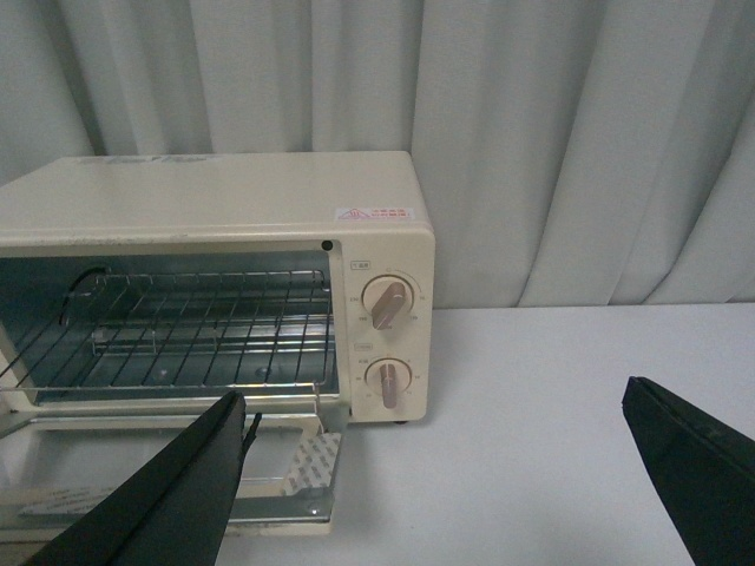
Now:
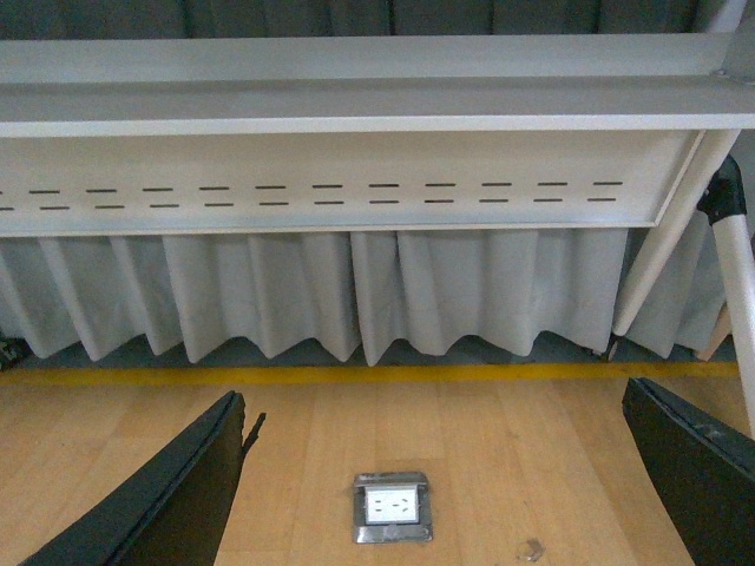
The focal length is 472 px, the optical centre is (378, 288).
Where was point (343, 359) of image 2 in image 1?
hidden
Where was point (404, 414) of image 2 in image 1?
hidden
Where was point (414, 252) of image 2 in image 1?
hidden
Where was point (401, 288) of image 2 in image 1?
hidden
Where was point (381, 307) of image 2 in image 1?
hidden
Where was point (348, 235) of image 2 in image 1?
hidden
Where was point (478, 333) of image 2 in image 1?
hidden
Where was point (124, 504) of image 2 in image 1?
on the gripper
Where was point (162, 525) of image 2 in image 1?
on the gripper
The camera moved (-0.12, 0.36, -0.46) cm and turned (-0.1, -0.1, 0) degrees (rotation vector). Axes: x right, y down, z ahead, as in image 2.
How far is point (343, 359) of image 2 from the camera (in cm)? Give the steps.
Match in image 1: hidden, so can't triangulate
Depth ≈ 95.7 cm
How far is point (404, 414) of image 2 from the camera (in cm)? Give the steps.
Match in image 1: hidden, so can't triangulate
Depth ≈ 87.7 cm
